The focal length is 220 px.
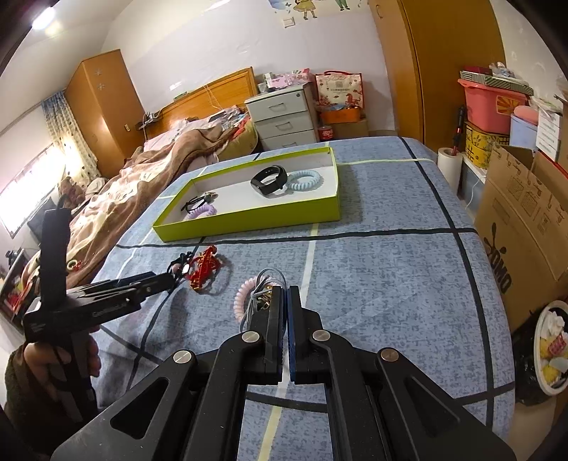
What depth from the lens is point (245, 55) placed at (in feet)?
4.404

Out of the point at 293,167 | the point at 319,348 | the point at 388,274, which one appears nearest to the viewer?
the point at 319,348

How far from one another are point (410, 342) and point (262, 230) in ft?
0.664

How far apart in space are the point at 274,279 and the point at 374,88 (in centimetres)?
179.3

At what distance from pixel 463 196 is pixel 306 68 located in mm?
1384

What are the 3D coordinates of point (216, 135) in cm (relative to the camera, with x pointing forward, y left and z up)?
(127.8, 43.4, 67.9)

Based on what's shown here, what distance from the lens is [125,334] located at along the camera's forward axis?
19.3 cm

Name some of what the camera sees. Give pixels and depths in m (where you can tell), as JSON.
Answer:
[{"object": "green tray", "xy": [249, 216], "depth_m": 0.255}, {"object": "pink coil bracelet", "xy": [241, 296]}, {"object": "blue cloth", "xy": [391, 284], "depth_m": 0.166}]

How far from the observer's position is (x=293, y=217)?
0.248m

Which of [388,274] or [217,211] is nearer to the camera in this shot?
[388,274]

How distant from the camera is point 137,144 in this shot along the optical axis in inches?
74.38

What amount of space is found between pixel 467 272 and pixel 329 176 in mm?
235

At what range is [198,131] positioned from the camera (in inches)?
47.74

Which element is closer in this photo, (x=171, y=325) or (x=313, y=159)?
(x=171, y=325)

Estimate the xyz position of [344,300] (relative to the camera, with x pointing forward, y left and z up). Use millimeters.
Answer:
(170, -51, -51)

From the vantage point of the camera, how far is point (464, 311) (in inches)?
4.77

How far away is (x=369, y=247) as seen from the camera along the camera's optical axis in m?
0.199

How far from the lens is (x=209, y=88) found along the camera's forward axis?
5.008 ft
